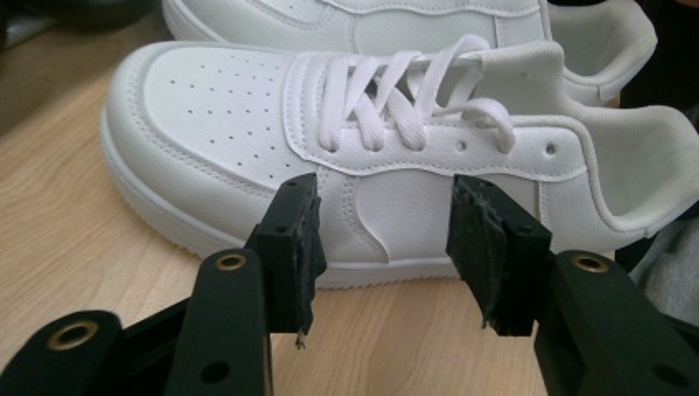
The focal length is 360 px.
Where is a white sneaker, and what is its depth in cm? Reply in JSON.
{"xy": [231, 119], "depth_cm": 13.8}
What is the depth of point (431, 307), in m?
0.192
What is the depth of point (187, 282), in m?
0.160
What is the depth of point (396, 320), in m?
0.183
